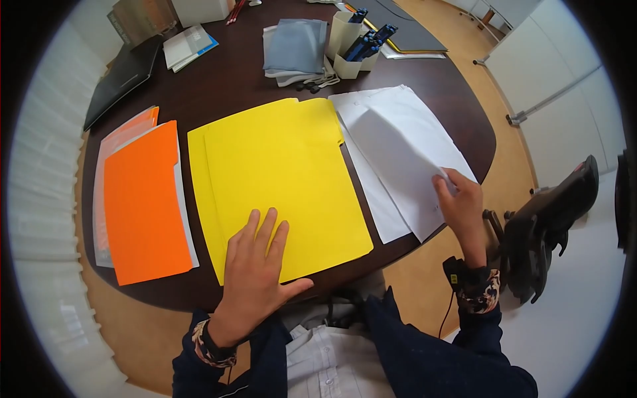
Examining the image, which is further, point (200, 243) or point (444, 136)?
point (444, 136)

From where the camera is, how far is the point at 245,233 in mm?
275

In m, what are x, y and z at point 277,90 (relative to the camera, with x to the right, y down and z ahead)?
(-0.086, -0.219, 0.354)

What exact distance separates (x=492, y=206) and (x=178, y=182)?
1.915 meters

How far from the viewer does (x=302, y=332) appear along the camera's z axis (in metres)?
0.371

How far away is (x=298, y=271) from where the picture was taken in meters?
0.298

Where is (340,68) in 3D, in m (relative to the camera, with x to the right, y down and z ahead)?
(0.040, -0.268, 0.345)

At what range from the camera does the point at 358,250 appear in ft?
1.031

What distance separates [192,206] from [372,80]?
441mm

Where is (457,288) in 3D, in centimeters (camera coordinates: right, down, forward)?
(25.3, 16.1, 29.4)

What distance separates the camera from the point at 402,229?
33.5cm

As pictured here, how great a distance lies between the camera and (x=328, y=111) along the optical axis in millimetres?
346

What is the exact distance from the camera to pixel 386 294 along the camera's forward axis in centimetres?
45.9

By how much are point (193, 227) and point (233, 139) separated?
167 millimetres

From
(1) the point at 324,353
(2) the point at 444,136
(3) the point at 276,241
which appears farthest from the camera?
(2) the point at 444,136

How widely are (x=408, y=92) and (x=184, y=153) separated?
18.74 inches

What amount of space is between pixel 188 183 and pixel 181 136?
0.103m

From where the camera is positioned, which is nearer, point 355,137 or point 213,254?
point 213,254

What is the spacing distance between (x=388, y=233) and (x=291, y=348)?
30.3 cm

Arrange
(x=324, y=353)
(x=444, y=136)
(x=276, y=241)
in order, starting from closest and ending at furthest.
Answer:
(x=276, y=241)
(x=324, y=353)
(x=444, y=136)

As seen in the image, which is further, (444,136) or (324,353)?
(444,136)

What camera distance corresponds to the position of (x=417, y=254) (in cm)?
101.5

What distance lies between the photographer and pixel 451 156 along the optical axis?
1.203 ft
